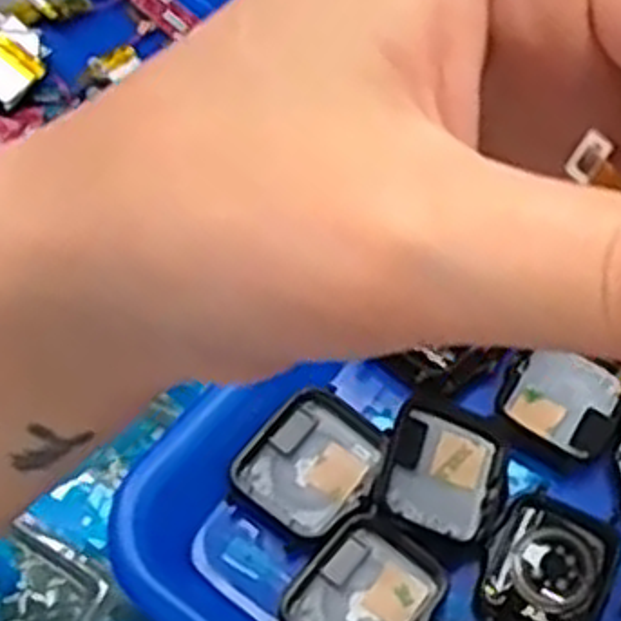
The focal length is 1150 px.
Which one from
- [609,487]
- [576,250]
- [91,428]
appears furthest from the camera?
[609,487]

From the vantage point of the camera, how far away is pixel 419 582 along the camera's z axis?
32.8cm

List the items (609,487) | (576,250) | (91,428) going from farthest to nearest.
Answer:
(609,487) > (91,428) > (576,250)

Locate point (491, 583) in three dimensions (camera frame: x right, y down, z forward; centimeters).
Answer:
(5.2, 7.9, 32.5)

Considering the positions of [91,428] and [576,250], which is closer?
[576,250]

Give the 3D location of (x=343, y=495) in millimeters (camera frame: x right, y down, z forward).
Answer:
(10, 55, 343)

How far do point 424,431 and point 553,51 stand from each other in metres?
0.215

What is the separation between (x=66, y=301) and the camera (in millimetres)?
157

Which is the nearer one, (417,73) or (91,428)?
(417,73)

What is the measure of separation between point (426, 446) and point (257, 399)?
0.052 metres

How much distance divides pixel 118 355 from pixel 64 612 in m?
0.193

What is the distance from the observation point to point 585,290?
0.386ft

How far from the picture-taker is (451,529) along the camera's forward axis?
13.08 inches

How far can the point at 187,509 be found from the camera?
33.0 cm

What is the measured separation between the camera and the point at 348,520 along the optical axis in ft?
1.087

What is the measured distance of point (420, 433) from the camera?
0.341m

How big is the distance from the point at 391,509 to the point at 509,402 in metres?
0.053

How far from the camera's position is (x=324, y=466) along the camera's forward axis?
0.349 m

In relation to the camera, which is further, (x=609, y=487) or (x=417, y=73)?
(x=609, y=487)

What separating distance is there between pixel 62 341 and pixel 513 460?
20.3cm

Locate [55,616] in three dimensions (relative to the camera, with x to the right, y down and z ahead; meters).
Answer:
(-0.075, 0.091, 0.345)

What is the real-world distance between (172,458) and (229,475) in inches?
0.75

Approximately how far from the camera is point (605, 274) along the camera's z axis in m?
0.117
